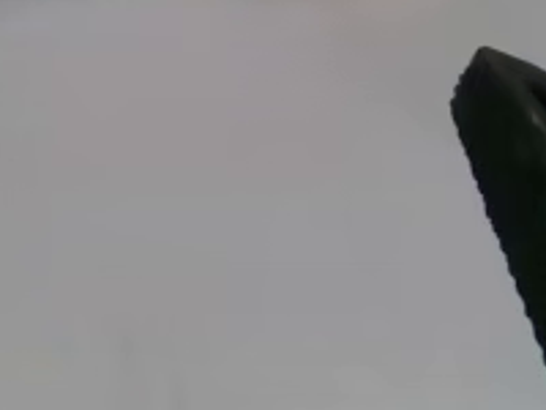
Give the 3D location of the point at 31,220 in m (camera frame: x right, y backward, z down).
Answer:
(-0.081, -0.293, 0.006)

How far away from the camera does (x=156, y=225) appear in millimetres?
300

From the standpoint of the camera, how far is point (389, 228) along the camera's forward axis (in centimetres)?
31.4

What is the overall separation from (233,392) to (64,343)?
0.051 metres

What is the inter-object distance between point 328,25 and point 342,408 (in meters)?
0.183

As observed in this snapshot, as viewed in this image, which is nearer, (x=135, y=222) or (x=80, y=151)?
(x=135, y=222)

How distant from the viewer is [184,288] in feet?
0.931

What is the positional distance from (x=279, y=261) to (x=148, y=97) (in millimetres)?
91

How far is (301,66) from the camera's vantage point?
0.368 meters

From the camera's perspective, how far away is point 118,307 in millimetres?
275

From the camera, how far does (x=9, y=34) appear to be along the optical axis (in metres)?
0.362

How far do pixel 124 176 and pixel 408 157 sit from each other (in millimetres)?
102

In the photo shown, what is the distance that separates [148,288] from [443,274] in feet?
0.302

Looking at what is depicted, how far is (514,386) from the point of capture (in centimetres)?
27.8

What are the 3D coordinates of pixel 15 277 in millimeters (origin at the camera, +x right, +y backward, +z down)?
(-81, -276, 24)

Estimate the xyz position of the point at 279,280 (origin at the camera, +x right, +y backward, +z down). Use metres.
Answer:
(0.001, -0.291, 0.023)

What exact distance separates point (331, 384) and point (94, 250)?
0.083m

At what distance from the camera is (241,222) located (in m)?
0.306

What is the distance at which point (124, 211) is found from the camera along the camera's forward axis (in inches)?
11.90
